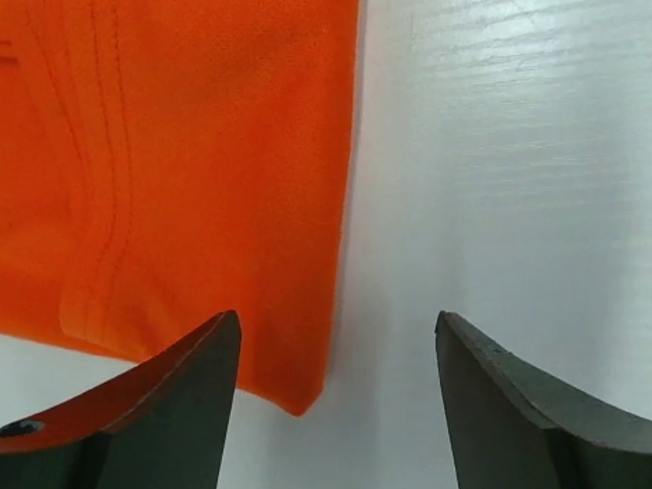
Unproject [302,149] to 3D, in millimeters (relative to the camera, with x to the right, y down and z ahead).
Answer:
(-7, -28, 167)

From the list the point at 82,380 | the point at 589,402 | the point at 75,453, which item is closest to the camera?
the point at 75,453

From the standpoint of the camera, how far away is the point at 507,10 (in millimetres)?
149

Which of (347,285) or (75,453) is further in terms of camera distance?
(347,285)

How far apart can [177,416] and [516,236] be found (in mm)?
109

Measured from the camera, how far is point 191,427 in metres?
0.10

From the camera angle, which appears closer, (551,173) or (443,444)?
(551,173)

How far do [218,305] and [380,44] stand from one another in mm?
98

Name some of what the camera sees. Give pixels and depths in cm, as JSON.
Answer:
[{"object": "shirt", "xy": [101, 128], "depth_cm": 18.4}]

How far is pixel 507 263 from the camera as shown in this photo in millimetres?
163

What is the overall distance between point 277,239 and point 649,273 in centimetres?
10.9

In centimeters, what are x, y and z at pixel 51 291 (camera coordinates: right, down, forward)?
(-10.3, 1.8, 20.8)

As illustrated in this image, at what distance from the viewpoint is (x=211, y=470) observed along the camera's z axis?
0.393 ft

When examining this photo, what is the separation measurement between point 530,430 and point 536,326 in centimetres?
9.6

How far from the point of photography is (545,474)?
69 mm

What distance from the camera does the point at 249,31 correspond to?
0.530 ft

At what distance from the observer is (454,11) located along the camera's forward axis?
0.499 ft

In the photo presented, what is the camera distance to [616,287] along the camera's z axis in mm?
155
